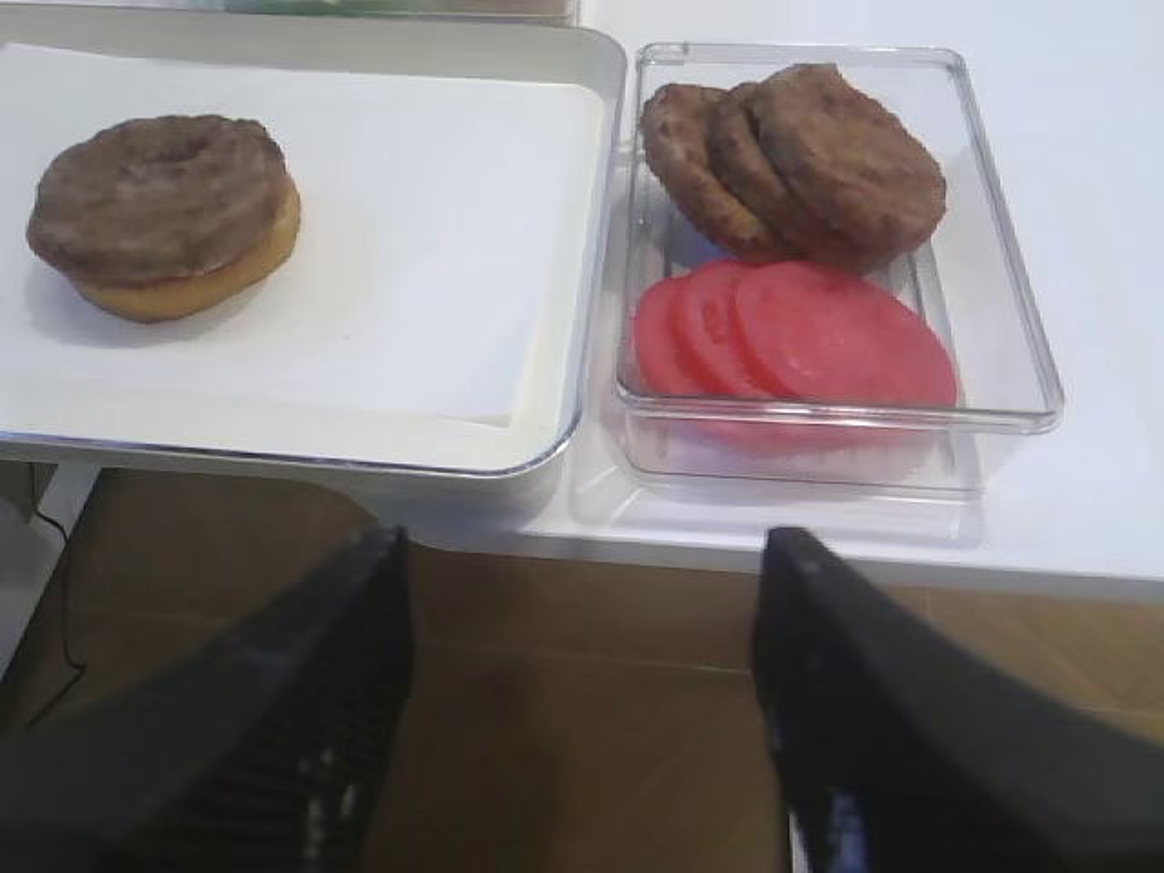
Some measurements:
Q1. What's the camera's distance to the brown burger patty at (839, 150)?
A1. 328 mm.

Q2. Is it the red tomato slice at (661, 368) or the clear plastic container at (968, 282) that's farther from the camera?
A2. The clear plastic container.

